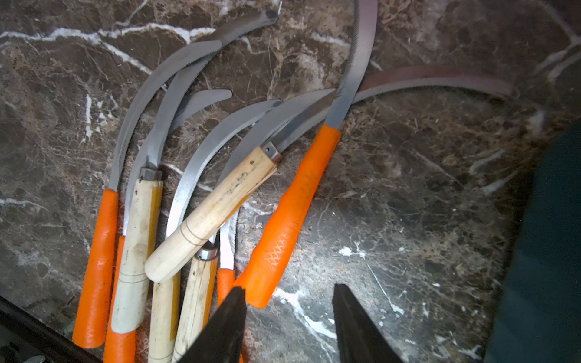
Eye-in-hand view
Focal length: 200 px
gripper advance to level with the orange-handled sickle at [119, 343] (inches): 1.8
Vertical direction from the gripper's centerline to the orange handle at [91, 313] in wrist view: down
the orange-handled sickle at [119, 343] horizontal side vs hand: left
